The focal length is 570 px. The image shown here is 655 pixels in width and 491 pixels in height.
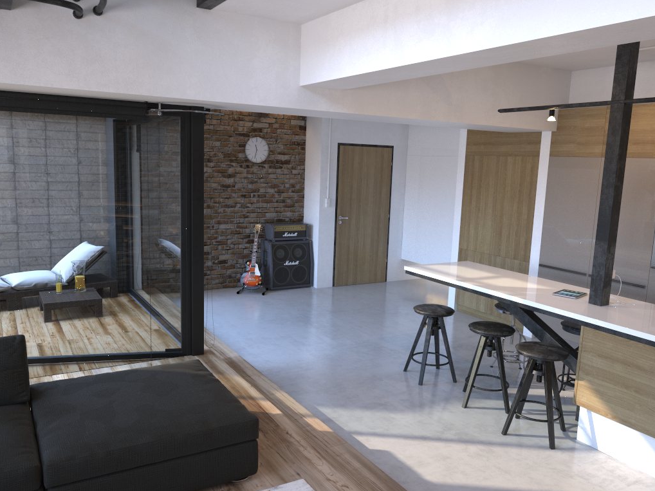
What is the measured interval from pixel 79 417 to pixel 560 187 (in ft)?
16.5

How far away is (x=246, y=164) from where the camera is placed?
8082 millimetres

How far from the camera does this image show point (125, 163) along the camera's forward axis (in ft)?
14.7

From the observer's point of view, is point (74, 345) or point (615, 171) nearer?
point (615, 171)

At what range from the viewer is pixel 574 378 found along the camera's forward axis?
474 cm

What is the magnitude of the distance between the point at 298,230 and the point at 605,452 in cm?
532

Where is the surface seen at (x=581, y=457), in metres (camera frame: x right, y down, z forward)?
(1.67, 1.39, 3.73)

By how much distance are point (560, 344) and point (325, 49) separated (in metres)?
2.82

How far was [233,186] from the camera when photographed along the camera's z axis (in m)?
8.03

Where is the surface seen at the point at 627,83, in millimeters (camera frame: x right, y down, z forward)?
(2015, -1088, 3847)

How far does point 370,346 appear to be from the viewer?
5.84 metres

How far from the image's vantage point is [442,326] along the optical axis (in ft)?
16.2

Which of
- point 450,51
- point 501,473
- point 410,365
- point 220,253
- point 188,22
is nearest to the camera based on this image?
point 450,51

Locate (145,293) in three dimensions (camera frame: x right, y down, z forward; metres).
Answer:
(-1.49, 0.40, 4.67)

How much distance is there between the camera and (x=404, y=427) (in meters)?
4.06

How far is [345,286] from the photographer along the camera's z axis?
8.65 metres

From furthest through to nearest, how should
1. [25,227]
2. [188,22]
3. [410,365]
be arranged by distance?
[410,365] > [25,227] > [188,22]

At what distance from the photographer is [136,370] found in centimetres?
342

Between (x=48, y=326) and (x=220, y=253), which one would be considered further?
(x=220, y=253)

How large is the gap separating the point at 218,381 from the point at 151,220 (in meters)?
1.77

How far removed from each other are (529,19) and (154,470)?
2681 millimetres

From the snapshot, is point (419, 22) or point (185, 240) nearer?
point (419, 22)

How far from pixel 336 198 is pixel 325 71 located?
172 inches
